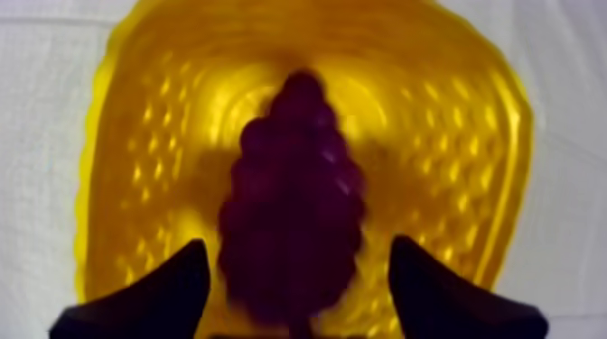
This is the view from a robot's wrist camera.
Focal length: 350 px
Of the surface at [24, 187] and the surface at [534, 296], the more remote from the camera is the surface at [534, 296].
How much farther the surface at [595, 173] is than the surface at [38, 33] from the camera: 3 inches.
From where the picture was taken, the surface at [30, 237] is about 8 inches away.
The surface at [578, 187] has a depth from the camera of 10 inches.
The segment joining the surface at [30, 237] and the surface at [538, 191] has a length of 15 inches.
